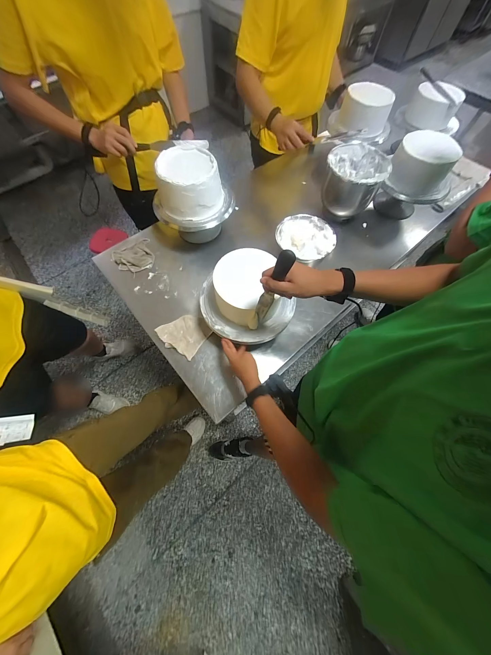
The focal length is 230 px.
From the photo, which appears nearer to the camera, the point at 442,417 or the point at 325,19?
the point at 442,417

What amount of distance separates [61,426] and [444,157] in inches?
82.82

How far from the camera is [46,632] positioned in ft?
1.974

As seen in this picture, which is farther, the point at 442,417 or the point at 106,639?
the point at 106,639

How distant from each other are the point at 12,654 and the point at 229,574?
880mm

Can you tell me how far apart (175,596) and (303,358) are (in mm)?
1326

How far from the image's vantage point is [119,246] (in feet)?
2.961

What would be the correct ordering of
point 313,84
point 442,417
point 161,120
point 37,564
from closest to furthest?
point 442,417, point 37,564, point 161,120, point 313,84

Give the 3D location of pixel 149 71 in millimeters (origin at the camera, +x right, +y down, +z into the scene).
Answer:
(-315, -835, 762)

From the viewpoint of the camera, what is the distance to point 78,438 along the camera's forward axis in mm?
665

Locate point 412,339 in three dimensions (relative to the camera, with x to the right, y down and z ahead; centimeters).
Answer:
(21.3, 1.5, 29.8)

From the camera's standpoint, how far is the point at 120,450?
0.715 meters

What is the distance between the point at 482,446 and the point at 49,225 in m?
2.575

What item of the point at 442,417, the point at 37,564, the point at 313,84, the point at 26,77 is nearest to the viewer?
the point at 442,417

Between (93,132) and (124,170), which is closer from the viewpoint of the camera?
(93,132)

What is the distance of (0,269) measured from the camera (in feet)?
5.569

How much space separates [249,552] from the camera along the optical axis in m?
1.120

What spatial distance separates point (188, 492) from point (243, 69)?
1.889m

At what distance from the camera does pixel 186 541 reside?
1158mm

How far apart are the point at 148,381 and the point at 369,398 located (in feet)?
4.546

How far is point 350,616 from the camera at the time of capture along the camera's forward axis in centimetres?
104.0

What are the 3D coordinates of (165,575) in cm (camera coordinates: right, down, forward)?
(-37.6, 116.9, 110.0)

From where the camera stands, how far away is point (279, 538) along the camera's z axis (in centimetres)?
114.0
